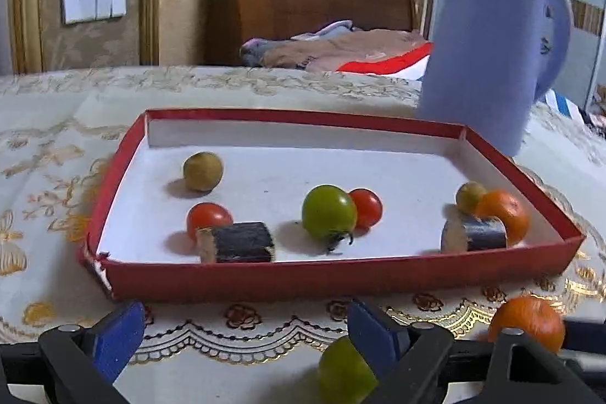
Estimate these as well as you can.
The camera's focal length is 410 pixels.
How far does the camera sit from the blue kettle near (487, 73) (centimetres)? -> Depth: 39 cm.
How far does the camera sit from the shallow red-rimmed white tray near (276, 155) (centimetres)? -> Depth: 35 cm.
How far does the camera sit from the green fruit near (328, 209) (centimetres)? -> Depth: 24 cm.
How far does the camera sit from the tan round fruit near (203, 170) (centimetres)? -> Depth: 28 cm.
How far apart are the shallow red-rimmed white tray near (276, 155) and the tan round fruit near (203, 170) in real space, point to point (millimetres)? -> Close to 89 mm.
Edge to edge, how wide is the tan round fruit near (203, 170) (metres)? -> It measures about 0.03 m.
